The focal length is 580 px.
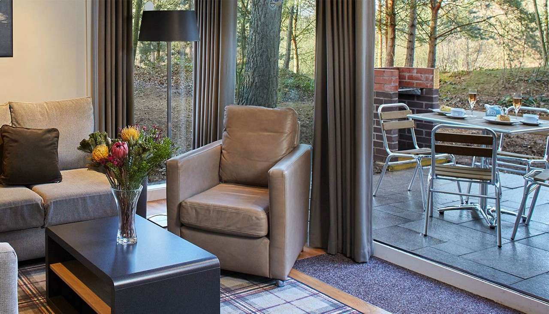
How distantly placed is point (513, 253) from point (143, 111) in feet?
10.7

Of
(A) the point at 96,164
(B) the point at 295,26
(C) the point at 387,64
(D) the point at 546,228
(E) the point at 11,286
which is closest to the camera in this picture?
(E) the point at 11,286

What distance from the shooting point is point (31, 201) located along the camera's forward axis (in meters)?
3.43

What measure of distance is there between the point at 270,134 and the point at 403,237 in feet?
3.62

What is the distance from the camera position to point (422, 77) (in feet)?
10.9

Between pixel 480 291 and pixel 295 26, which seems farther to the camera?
pixel 295 26

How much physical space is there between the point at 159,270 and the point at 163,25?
2455 mm

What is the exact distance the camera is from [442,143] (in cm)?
358

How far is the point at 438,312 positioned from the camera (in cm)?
301

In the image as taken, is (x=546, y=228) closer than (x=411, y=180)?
Yes

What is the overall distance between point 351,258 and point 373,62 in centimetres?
128

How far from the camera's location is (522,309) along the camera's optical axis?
119 inches

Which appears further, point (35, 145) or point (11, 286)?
point (35, 145)

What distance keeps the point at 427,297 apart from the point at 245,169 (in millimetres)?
1437

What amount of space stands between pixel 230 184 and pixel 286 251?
84 cm

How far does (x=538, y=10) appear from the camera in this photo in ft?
9.13

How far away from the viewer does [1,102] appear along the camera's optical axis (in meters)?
4.21

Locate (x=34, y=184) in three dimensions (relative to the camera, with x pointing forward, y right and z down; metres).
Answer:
(3.74, -1.56, 0.18)

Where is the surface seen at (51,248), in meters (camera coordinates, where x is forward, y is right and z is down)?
(3.01, -1.16, 0.47)

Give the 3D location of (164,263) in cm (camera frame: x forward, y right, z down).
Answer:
(248, -47, 46)

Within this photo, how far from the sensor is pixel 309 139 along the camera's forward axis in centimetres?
447

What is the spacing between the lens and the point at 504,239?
3.27 metres

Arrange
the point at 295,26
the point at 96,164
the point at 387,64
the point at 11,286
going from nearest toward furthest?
the point at 11,286
the point at 96,164
the point at 387,64
the point at 295,26
